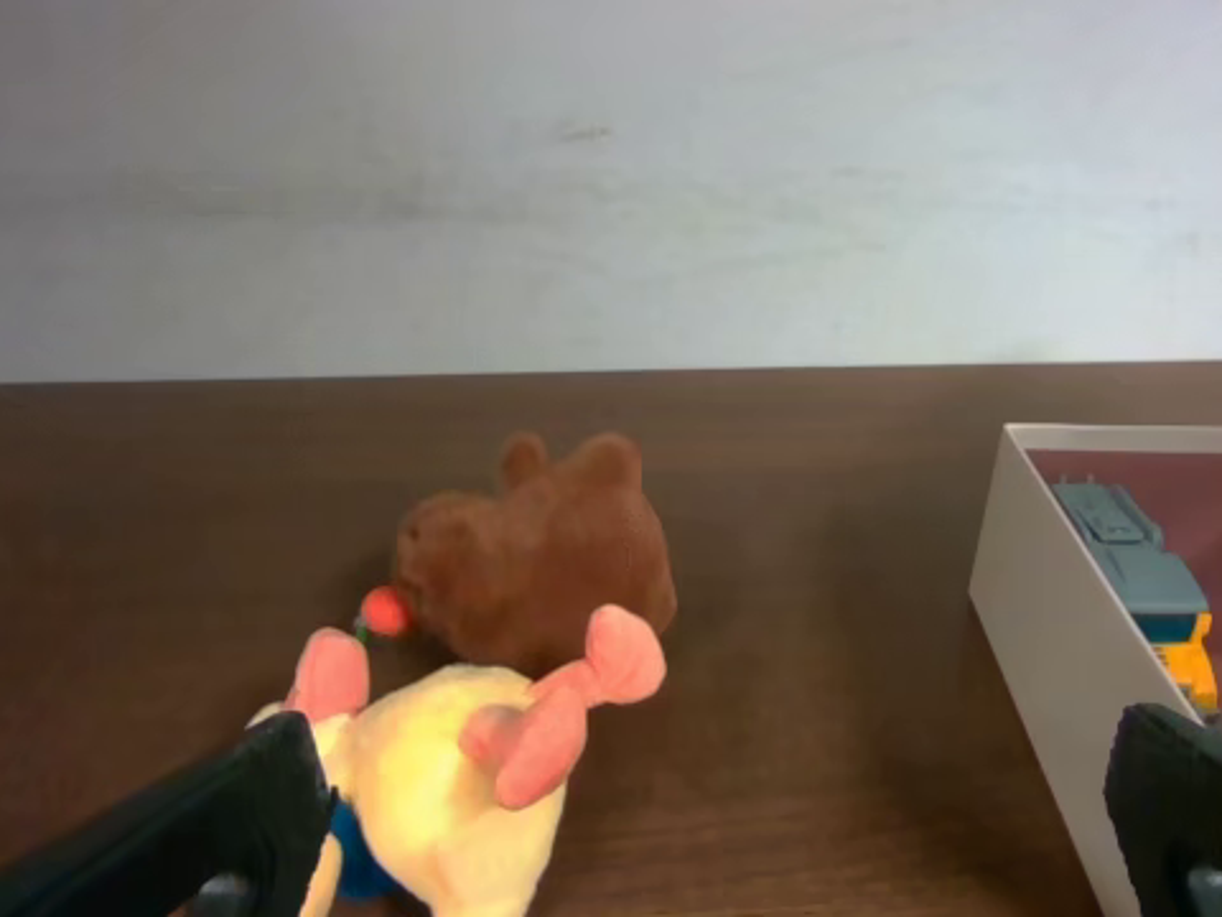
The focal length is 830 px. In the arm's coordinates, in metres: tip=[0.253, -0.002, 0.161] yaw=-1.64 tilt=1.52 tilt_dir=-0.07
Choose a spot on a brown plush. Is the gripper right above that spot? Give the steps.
Brown plush: at (546, 551)
Going straight down, the gripper lands: below the picture
Gap right in the picture ≈ -0.067 m
Gap up in the picture ≈ 0.199 m
Picture right, in the arm's axes = (cos(yaw), sin(yaw)) = (cos(-1.64), sin(-1.64)) = (-0.069, -0.998)
Picture up, in the arm's axes = (-sin(yaw), cos(yaw)) = (0.998, -0.069)
Move = gap right × picture right + gap up × picture up = -0.067 × (-0.069, -0.998) + 0.199 × (0.998, -0.069) = (0.203, 0.053) m
Target = tip + move = (0.253, -0.002) + (0.203, 0.053) = (0.456, 0.051) m
Distance to move = √(0.203² + 0.053²) = 0.210 m
Lined up (within 0.02 m)? 0.210 ≥ 0.02, so no
